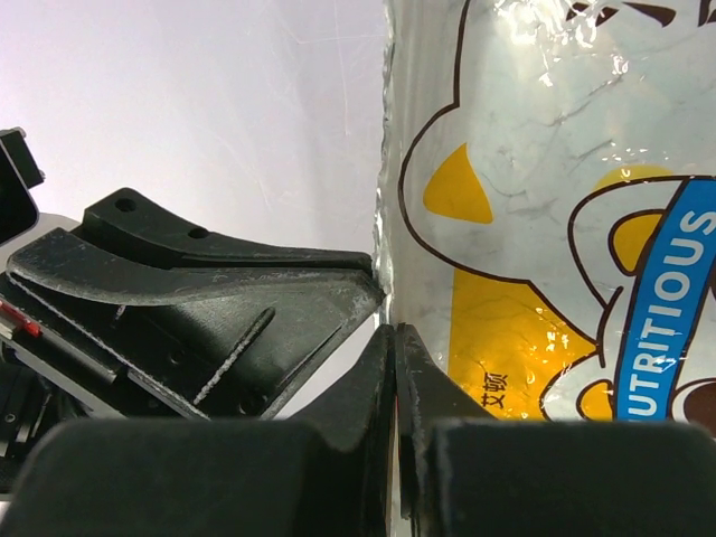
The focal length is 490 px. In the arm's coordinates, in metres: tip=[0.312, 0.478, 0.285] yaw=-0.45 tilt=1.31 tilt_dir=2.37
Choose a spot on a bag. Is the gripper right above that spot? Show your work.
Bag: at (624, 229)
Going straight down, the gripper lands at: (469, 320)
Gap right in the image ≈ 0.009 m
Gap up in the image ≈ 0.031 m
Image right, in the arm's axes = (cos(yaw), sin(yaw)) = (cos(-0.45), sin(-0.45)) = (0.900, -0.435)
Image up, in the arm's axes = (-sin(yaw), cos(yaw)) = (0.435, 0.900)
Move = gap right × image right + gap up × image up = 0.009 × (0.900, -0.435) + 0.031 × (0.435, 0.900) = (0.022, 0.024) m
Goal = tip + move = (0.312, 0.478) + (0.022, 0.024) = (0.334, 0.502) m
Length of the move = √(0.022² + 0.024²) = 0.033 m
Lined up (within 0.02 m)? 0.033 ≥ 0.02, so no
